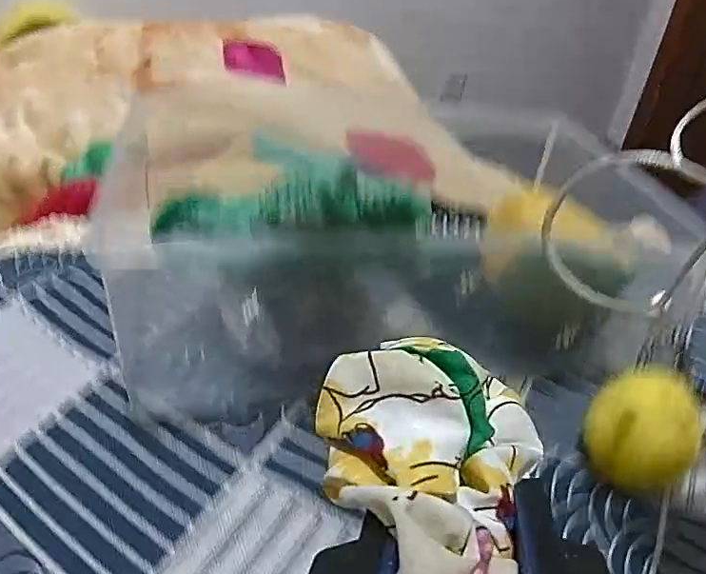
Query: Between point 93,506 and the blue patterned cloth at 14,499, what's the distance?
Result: 30 mm
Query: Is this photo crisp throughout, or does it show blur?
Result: It shows blur
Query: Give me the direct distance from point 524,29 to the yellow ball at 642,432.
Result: 1923 mm
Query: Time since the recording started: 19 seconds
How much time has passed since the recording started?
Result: 19 seconds
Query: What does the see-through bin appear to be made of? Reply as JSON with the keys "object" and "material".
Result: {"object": "see-through bin", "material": "clear plastic"}
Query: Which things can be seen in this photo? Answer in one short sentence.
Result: There is a clear bin, a patterned piece of fabric in a dark gripper, yellow balls, a pale loop and a patterned bedspread.
